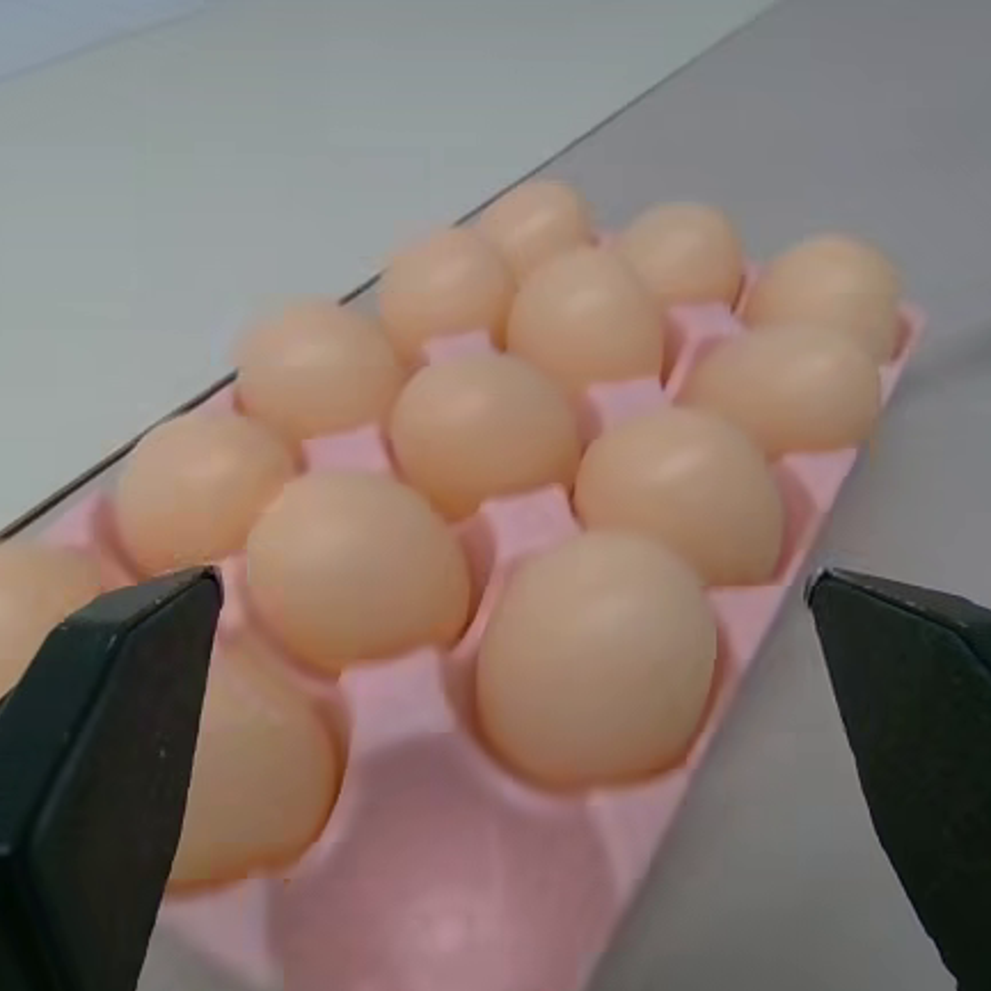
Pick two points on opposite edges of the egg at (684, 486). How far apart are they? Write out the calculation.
True span ≈ 3.9 cm
Endpoints: (592, 444), (781, 531)
Span in pixels = √((781 − 592)² + (531 − 444)²) = 208 px
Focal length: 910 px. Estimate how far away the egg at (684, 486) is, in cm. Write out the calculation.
Depth = focal length × true span ÷ span in pixels = 910 × 3.9 ÷ 208 = 17.1 cm
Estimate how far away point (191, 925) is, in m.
0.126
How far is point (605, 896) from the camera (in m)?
0.129
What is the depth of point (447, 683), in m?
0.148
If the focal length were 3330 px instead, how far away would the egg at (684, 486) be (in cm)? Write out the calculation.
Depth = focal length × true span ÷ span in pixels = 3330 × 3.9 ÷ 208 = 62.4 cm
